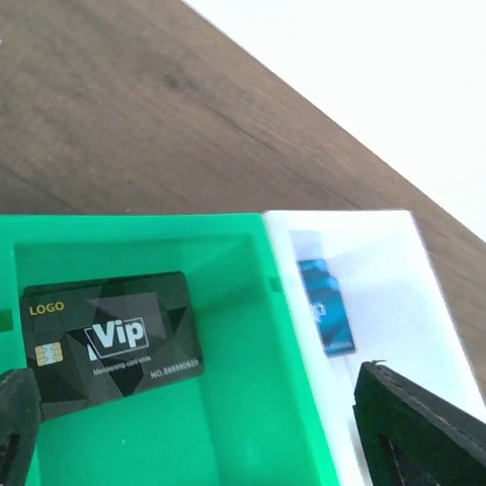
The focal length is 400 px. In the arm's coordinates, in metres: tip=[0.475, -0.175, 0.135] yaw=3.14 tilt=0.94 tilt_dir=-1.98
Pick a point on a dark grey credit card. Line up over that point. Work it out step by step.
Dark grey credit card: at (105, 339)
Spot straight below the gripper: (88, 402)
Gap right in the picture ≈ 0.005 m
Gap up in the picture ≈ 0.029 m
Picture right, in the arm's axes = (cos(yaw), sin(yaw)) = (cos(3.14), sin(3.14)) = (-1.000, 0.002)
Picture up, in the arm's axes = (-sin(yaw), cos(yaw)) = (-0.002, -1.000)
Move = gap right · picture right + gap up · picture up = 0.005 · (-1.000, 0.002) + 0.029 · (-0.002, -1.000) = (-0.005, -0.029) m
Target = tip + move = (0.475, -0.175) + (-0.005, -0.029) = (0.470, -0.204) m
Length of the move = √((-0.005)² + (-0.029)²) = 0.029 m
Lined up before moving (within 0.02 m)? 0.029 ≥ 0.02, so no
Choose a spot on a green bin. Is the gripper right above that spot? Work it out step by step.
Green bin: at (238, 424)
Spot straight below the gripper: (88, 402)
Gap right in the picture ≈ 0.074 m
Gap up in the picture ≈ -0.010 m
Picture right, in the arm's axes = (cos(yaw), sin(yaw)) = (cos(3.14), sin(3.14)) = (-1.000, 0.002)
Picture up, in the arm's axes = (-sin(yaw), cos(yaw)) = (-0.002, -1.000)
Move = gap right · picture right + gap up · picture up = 0.074 · (-1.000, 0.002) + (-0.010) · (-0.002, -1.000) = (-0.074, 0.010) m
Target = tip + move = (0.475, -0.175) + (-0.074, 0.010) = (0.401, -0.165) m
Length of the move = √((-0.074)² + 0.010²) = 0.075 m
Lined up (within 0.02 m)? 0.075 ≥ 0.02, so no
